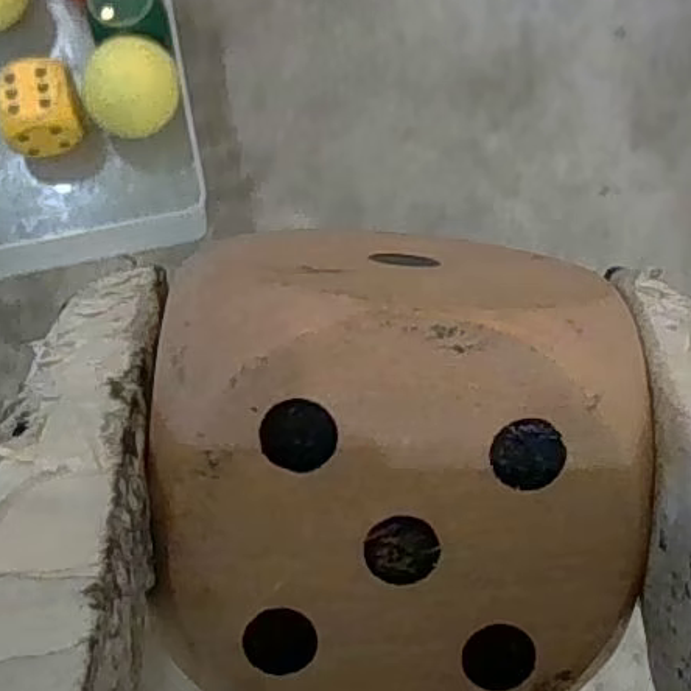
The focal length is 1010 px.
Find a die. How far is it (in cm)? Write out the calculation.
Location: (41, 128)
Edges: (21, 60), (48, 156)
Span in pixels = √((48 - 21)² + (156 - 60)²) = 100 px
Actual span ≈ 6.3 cm
Distance = focal length · actual span / span in pixels = 1010 · 6.3 / 100 = 63.6 cm
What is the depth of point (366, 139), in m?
0.69
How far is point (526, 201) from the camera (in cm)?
67.1
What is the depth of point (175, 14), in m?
0.72
